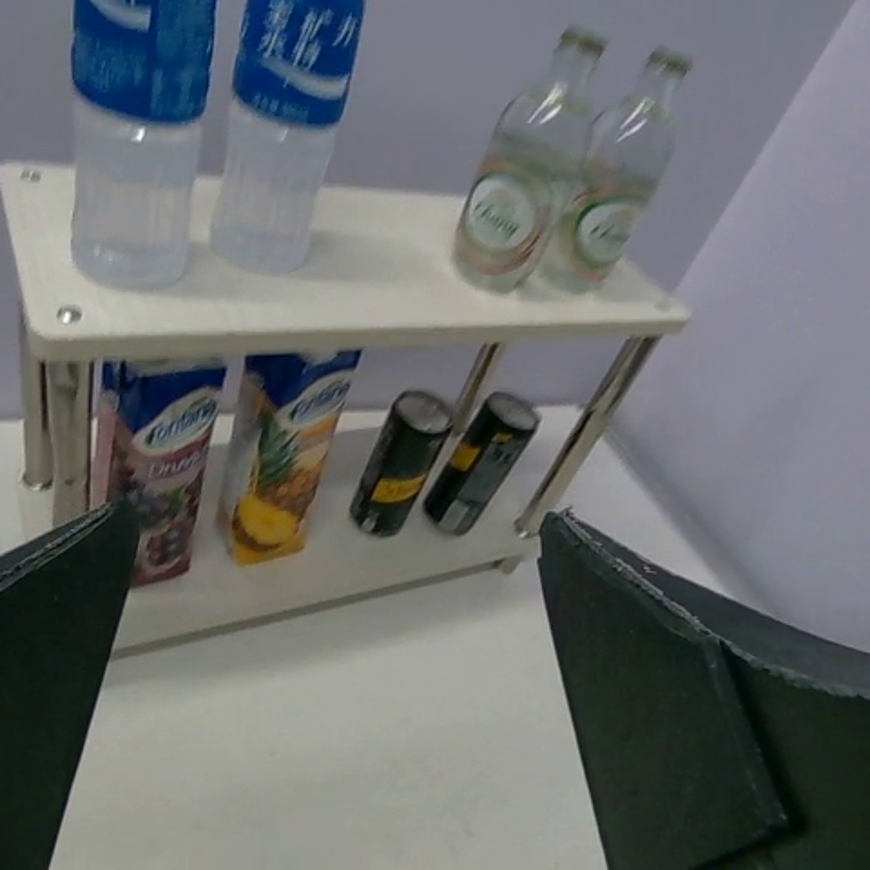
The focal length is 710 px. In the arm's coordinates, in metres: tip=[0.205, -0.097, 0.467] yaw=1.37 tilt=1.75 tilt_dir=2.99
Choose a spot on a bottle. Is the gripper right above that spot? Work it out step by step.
Bottle: pixel (299, 44)
Spot straight below the gripper: below the picture
Gap right in the picture ~ -0.039 m
Gap up in the picture ~ 0.304 m
Picture right, in the arm's axes = (cos(yaw), sin(yaw)) = (cos(1.37), sin(1.37)) = (0.199, 0.980)
Picture up, in the arm's axes = (-sin(yaw), cos(yaw)) = (-0.980, 0.199)
Move = gap right * picture right + gap up * picture up = -0.039 * (0.199, 0.980) + 0.304 * (-0.980, 0.199) = (-0.306, 0.022) m
New position = tip + move = (0.205, -0.097) + (-0.306, 0.022) = (-0.101, -0.075) m
Distance to move = sqrt((-0.306)**2 + 0.022**2) = 0.307 m
Lined up (within 0.02 m)? 0.307 >= 0.02, so no
